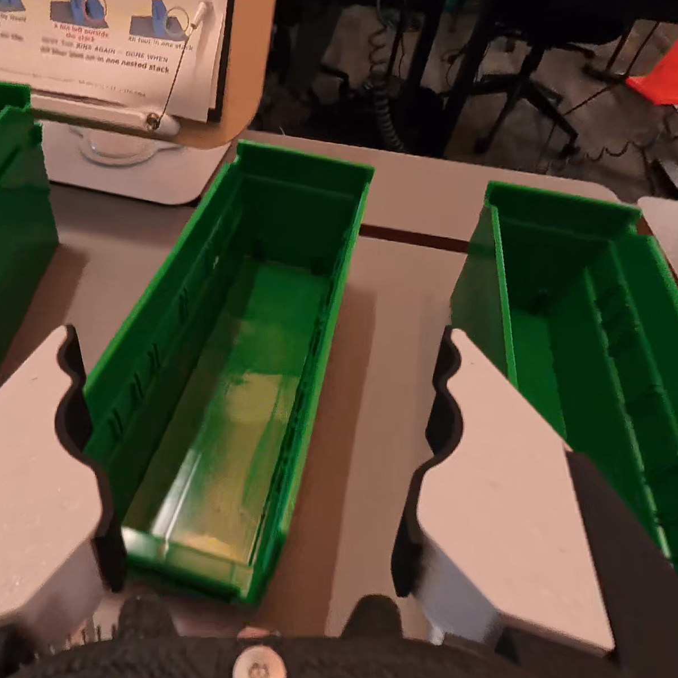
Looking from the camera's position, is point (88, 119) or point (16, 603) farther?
point (88, 119)

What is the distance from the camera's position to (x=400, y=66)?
255.1 cm

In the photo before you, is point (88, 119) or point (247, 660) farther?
point (88, 119)

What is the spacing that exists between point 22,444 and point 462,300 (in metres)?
0.346

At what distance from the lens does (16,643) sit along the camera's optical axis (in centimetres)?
5.0

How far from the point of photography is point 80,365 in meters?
0.113

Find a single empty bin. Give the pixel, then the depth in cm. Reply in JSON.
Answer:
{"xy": [234, 380], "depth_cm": 32.3}

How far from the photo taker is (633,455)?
0.940ft

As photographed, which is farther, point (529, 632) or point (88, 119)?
point (88, 119)

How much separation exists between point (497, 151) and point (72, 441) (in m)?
2.404

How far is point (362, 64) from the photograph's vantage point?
2.610 m

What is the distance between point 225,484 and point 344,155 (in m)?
0.431

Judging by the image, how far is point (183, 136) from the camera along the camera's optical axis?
36.0cm

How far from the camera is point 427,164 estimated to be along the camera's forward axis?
1.898ft

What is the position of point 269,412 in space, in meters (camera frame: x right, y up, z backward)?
(-0.051, -0.052, -0.312)

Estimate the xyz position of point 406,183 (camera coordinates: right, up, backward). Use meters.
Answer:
(0.069, 0.175, -0.546)

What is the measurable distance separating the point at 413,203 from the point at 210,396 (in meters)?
0.326

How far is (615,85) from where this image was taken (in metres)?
2.979
